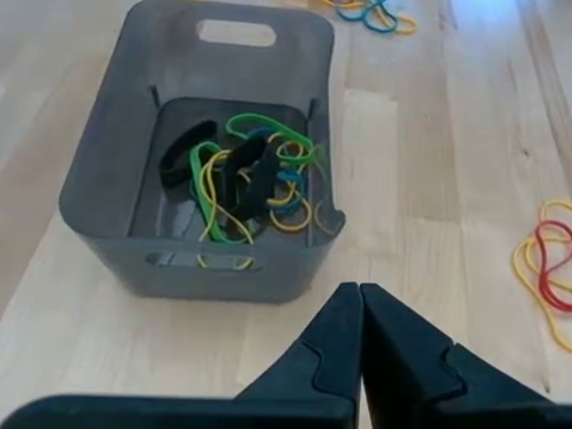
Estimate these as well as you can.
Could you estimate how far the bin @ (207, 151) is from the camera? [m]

About 0.324m

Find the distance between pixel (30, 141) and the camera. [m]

About 0.339m

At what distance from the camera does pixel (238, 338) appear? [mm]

About 268mm

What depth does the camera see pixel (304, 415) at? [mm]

About 34mm

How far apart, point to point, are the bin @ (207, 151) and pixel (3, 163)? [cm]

About 14.3cm

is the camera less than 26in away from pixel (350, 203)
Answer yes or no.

Yes

